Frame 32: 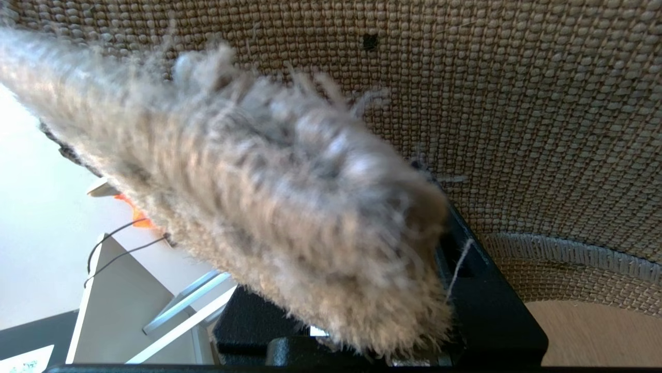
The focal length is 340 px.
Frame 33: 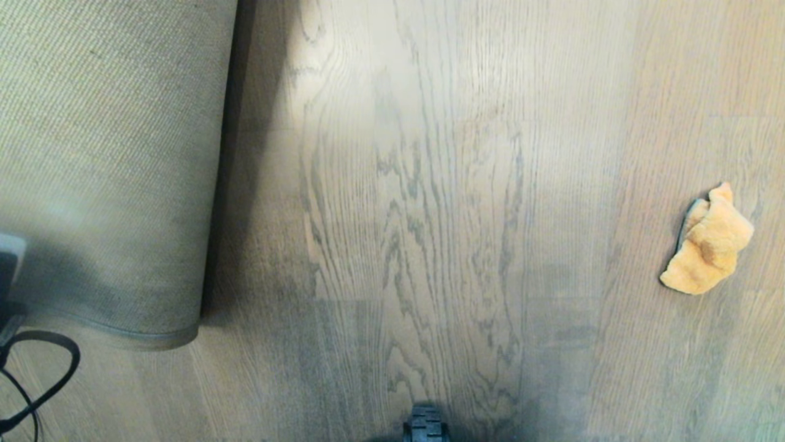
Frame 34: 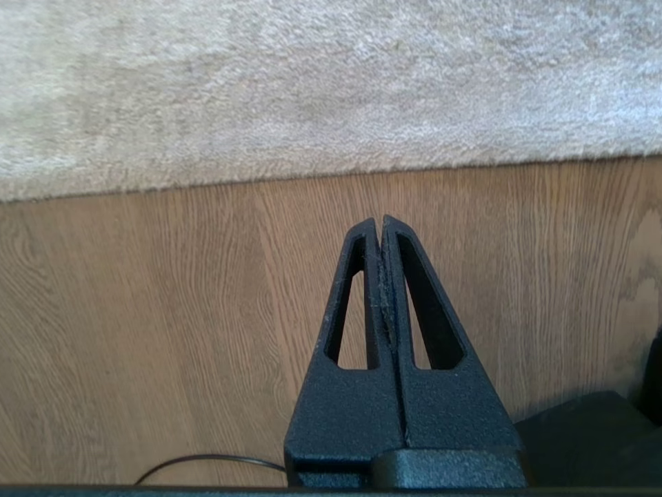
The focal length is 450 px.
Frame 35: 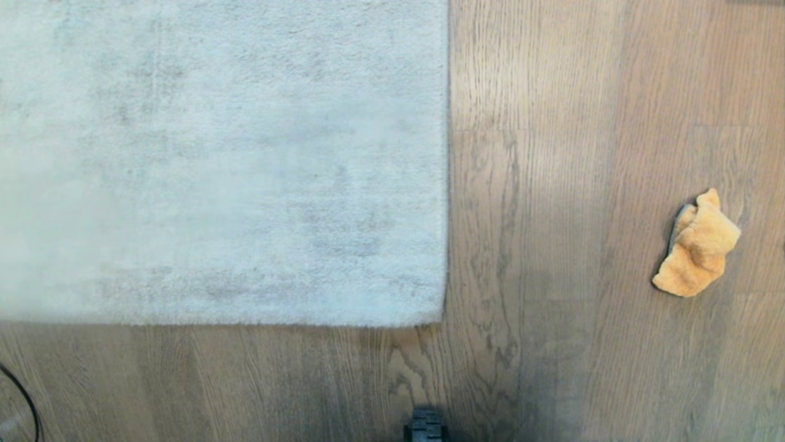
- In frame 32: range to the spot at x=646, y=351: 43.4 cm
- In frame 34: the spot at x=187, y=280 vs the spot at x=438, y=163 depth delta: 8.2 cm
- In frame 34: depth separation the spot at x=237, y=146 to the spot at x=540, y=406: 9.8 cm
